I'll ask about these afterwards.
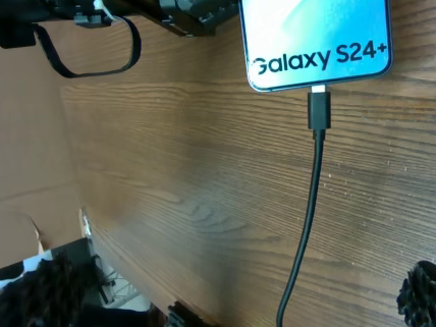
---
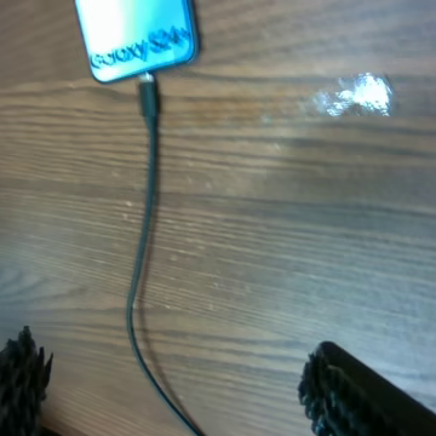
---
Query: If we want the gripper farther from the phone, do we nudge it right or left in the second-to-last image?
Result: left
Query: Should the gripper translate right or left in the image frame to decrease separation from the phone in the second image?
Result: left
